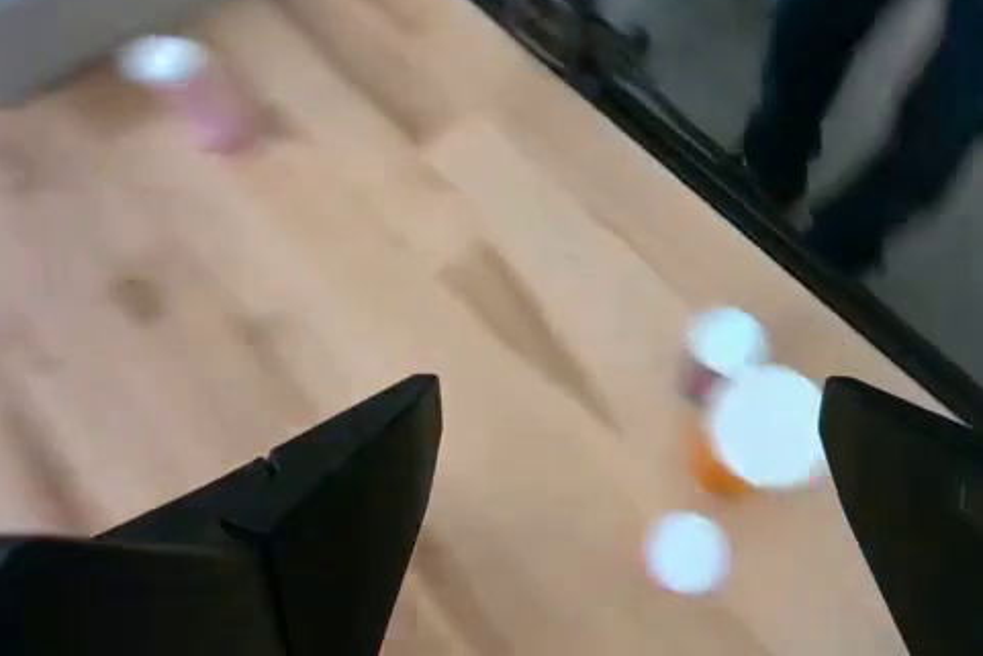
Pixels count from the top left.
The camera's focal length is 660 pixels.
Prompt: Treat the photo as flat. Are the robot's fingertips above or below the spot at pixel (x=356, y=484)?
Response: above

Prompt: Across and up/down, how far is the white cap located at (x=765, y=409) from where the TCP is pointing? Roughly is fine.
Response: 57mm to the right, then 69mm down

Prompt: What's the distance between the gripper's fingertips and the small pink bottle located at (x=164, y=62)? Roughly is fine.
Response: 318mm

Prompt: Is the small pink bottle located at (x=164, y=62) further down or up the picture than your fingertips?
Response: up

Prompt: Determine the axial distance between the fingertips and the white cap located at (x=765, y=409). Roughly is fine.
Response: 120mm

